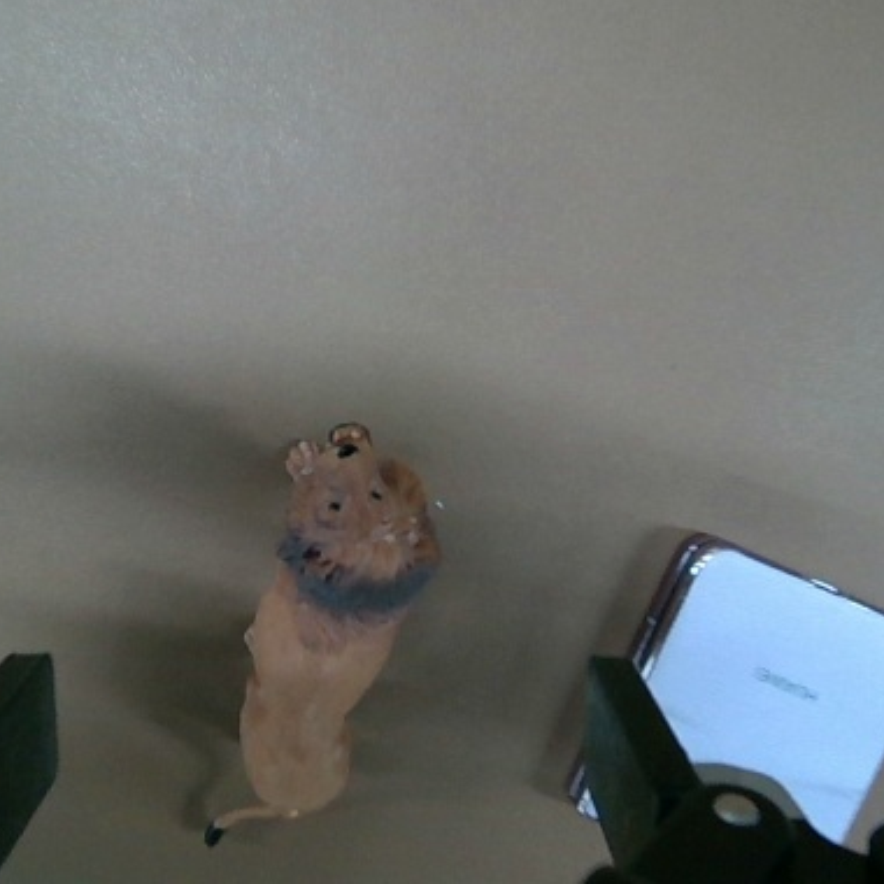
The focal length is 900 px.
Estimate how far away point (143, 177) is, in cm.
23.0
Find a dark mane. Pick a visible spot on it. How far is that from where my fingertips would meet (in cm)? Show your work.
Where the fingertips would meet: at (323, 676), depth ~ 16.4 cm
Dark mane: at (368, 594), depth ~ 18.1 cm
Ahead = object depth - fingertip depth = 18.1 - 16.4 = 1.7 cm
Right of the fingertips ~ 0.8 cm
Down from the fingertips ~ -1.0 cm
Total distance = sqrt(ahead**2 + right**2 + down**2) = sqrt(1.7**2 + 0.8**2 + (-1.0)**2) = 2.1 cm
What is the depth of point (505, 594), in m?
0.253
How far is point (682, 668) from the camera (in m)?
0.252
